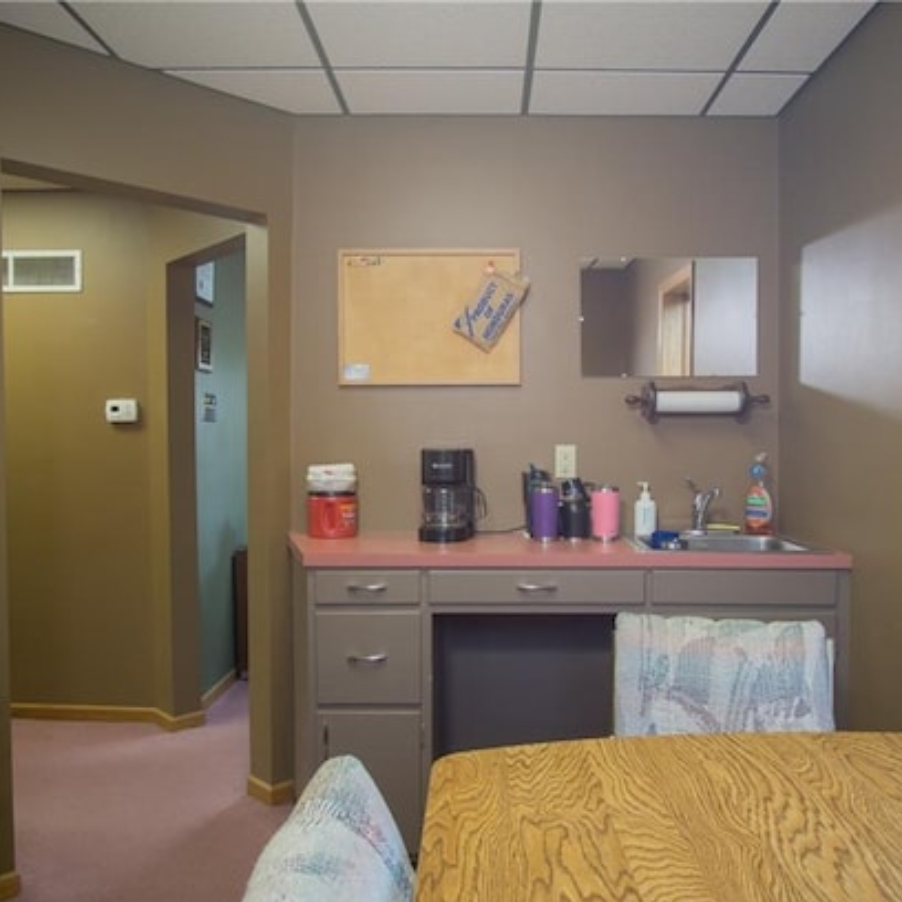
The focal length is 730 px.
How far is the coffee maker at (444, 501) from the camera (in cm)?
256.2
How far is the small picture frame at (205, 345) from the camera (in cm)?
355.7
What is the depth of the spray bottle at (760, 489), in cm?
266.8
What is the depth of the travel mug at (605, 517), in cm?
260.2
